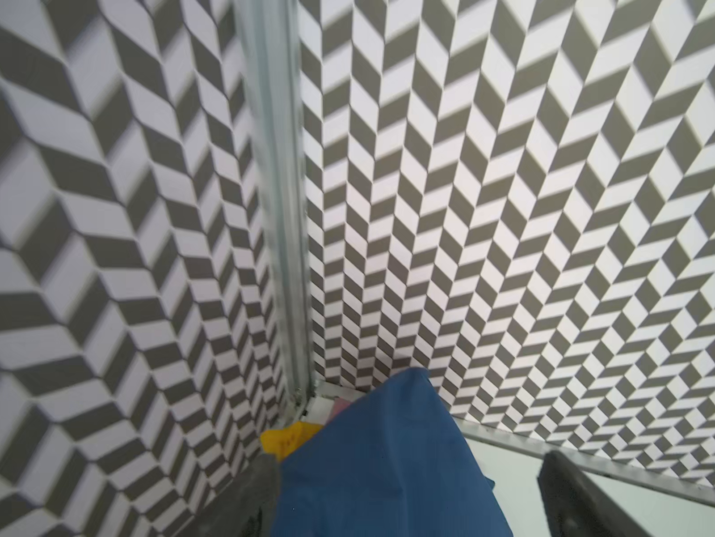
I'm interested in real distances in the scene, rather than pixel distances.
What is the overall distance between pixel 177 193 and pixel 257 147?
8.3 cm

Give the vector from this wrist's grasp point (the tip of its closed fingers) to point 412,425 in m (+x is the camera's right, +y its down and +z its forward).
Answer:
(0.055, 0.116, 0.244)

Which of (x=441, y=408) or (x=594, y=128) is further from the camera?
(x=441, y=408)

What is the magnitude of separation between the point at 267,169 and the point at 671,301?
0.405m

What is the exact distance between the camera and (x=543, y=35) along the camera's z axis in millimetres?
205

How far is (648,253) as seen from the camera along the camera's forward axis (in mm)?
252

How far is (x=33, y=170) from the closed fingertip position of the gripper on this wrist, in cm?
18.3

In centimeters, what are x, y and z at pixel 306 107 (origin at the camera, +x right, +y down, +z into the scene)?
(-4.3, -13.2, 27.7)

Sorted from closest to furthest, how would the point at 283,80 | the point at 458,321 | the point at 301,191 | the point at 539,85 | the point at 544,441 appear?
the point at 539,85 → the point at 283,80 → the point at 301,191 → the point at 458,321 → the point at 544,441

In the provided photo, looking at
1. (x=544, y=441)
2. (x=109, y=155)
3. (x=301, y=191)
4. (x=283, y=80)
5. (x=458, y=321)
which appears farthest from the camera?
(x=544, y=441)

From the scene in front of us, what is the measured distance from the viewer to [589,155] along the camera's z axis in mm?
231

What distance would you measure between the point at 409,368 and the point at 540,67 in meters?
0.314

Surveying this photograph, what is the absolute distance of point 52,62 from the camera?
0.145m

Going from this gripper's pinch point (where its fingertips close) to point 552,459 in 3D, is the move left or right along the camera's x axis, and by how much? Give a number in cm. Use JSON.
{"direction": "right", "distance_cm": 4.7}

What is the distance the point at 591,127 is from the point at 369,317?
11.20 inches

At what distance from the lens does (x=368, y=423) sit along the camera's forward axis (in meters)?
0.334

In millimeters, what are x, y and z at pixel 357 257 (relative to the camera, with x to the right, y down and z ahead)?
(3, -11, 343)

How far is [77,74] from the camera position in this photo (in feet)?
0.503

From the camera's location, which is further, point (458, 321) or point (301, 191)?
point (458, 321)

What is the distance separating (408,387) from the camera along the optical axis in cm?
35.9

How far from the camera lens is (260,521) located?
84 mm

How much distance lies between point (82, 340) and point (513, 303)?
351mm

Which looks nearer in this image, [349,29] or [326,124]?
[349,29]

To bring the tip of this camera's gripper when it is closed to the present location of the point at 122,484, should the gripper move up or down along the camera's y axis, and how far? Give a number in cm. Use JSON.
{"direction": "down", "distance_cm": 8.5}

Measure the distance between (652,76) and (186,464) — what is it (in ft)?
1.538

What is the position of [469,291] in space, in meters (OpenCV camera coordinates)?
(0.127, 0.024, 0.325)

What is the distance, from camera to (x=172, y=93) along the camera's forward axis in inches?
7.74
